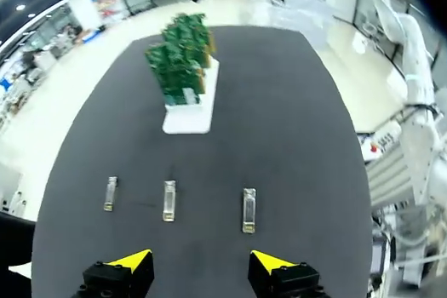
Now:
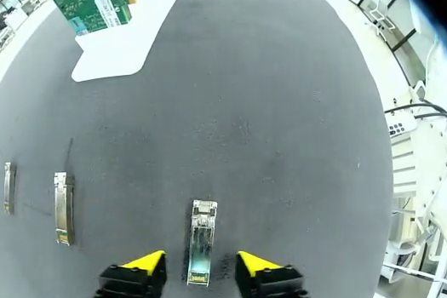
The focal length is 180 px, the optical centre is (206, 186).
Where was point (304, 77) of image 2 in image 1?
[293, 124]
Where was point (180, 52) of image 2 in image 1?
[227, 119]
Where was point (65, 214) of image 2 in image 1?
[173, 203]
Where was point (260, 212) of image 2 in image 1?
[276, 194]
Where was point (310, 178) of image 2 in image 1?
[300, 176]
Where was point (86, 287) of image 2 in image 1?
[177, 247]
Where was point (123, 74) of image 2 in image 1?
[199, 133]
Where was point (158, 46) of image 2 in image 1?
[214, 115]
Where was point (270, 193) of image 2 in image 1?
[279, 185]
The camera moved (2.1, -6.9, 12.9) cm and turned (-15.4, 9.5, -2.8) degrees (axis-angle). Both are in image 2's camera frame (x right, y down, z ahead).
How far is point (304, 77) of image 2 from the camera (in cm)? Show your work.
Same point in image 1: (293, 124)
Lens distortion: too large to triangulate
Depth by eye ~ 12.9 cm
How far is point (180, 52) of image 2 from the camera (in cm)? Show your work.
Same point in image 1: (227, 119)
Lens distortion: too large to triangulate
Depth by eye ~ 12.8 cm
